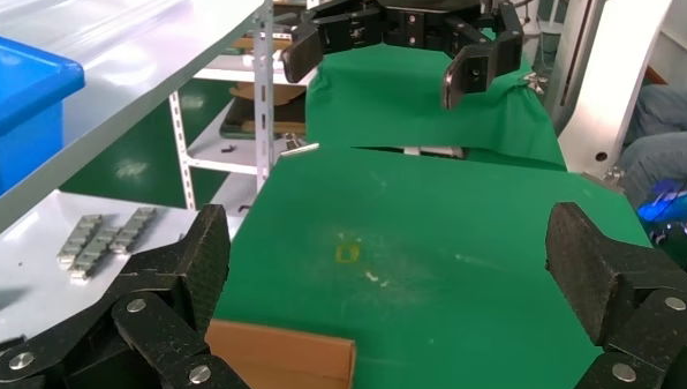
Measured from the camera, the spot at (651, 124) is 199.4 centimeters away.
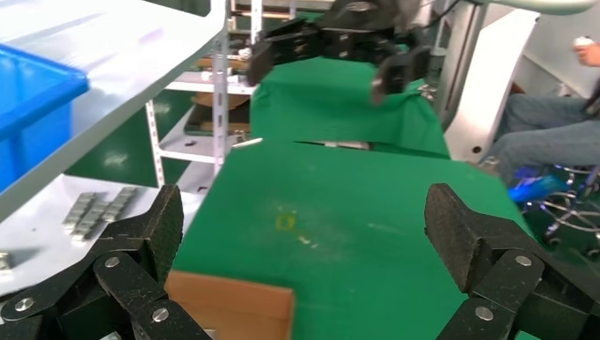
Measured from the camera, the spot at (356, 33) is 34.0 centimeters away.
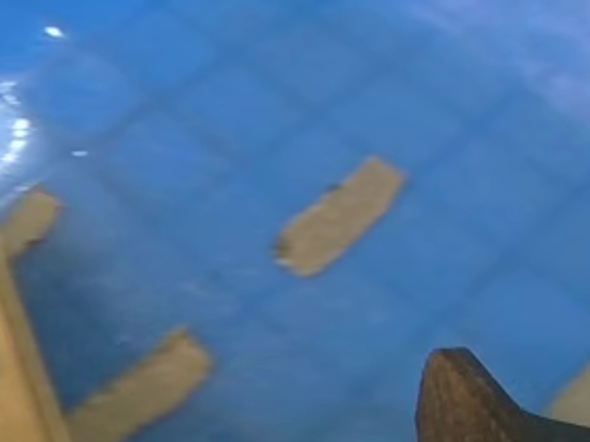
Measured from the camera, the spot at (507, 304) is 21.2 centimeters away.
